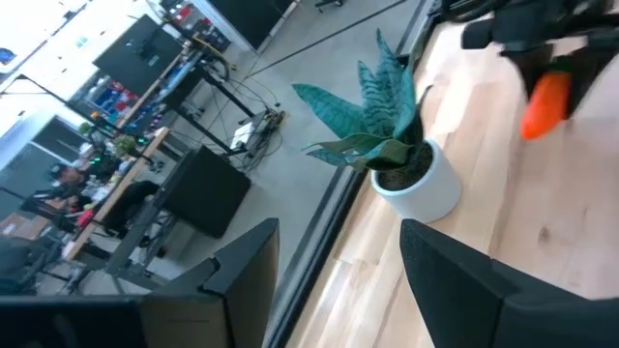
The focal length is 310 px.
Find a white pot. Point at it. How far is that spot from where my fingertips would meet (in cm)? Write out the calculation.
Where the fingertips would meet: pixel (341, 231), depth ≈ 11.0 cm
White pot: pixel (424, 202), depth ≈ 39.3 cm
Forward = object depth - fingertip depth = 39.3 - 11.0 = 28.3 cm
Right of the fingertips ≈ 13.0 cm
Down from the fingertips ≈ 1.4 cm
Total distance = √(forward² + right² + down²) = √(28.3² + 13.0² + 1.4²) = 31.2 cm
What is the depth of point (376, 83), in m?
0.348
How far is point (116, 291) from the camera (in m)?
2.981
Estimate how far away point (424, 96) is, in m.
0.530
